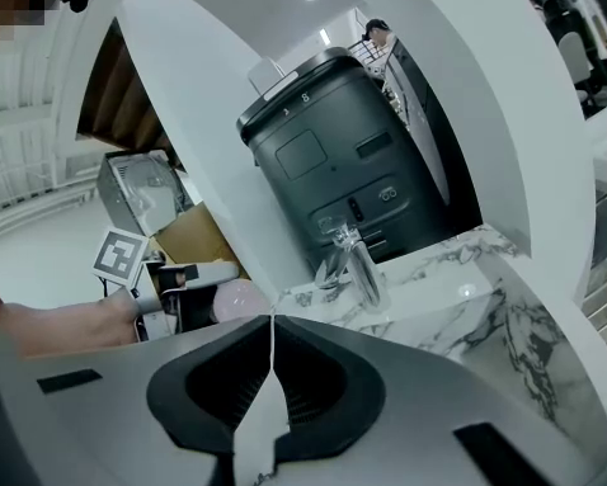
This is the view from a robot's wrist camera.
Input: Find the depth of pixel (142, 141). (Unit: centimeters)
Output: I'd estimate 157.5 cm.
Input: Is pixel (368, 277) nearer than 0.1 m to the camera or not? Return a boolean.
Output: false
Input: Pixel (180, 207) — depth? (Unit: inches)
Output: The camera is 55.5 in from pixel (180, 207).
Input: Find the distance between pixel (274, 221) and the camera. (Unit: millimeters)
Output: Maybe 958 mm.
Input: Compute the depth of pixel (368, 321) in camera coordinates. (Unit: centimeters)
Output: It's roughly 31.4 cm from the lens.
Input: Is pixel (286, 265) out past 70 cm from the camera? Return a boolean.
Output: true
